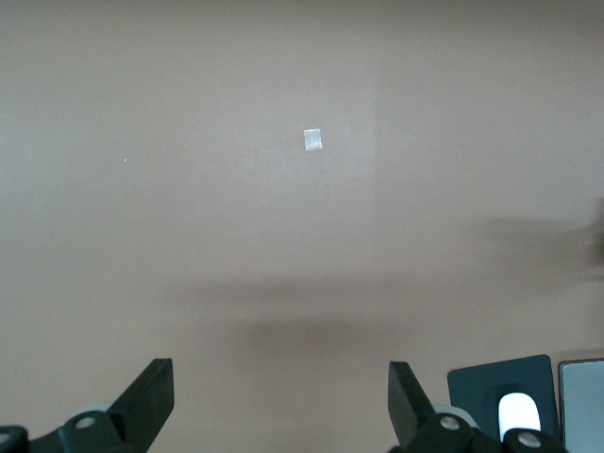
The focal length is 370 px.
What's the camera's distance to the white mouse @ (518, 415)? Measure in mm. 555 millimeters.
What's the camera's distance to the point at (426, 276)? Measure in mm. 553 millimeters.
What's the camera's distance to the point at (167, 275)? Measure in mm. 554 millimeters.
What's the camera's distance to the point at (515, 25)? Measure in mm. 524 millimeters.
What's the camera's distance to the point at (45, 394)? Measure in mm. 568 millimeters.
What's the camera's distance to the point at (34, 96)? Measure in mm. 535 millimeters.
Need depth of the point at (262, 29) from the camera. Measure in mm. 525 millimeters.
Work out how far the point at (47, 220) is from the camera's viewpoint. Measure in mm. 548 millimeters.
